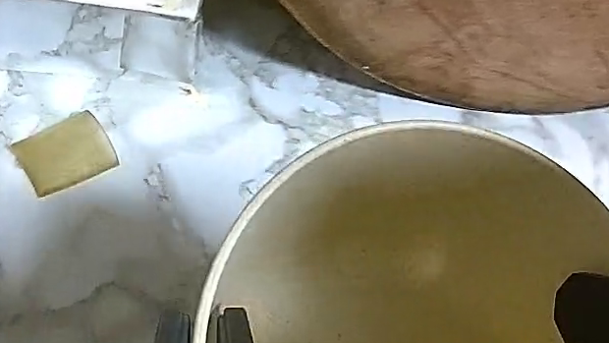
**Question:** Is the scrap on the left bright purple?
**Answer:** No, the scrap on the left is a yellowish tan.

**Question:** how far apart the cream bowl at (427, 262) and the small yellowish scrap at (66, 151)
**Answer:** 21.3 centimeters

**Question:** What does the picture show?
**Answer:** A close view of a marbled surface holding a large cream bowl, a rounded brown object, a small yellowish piece and a partly visible white and clear item, with dark gripper parts at the edge.

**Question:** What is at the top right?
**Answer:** It is part of a brown, rounded object that looks like wood.

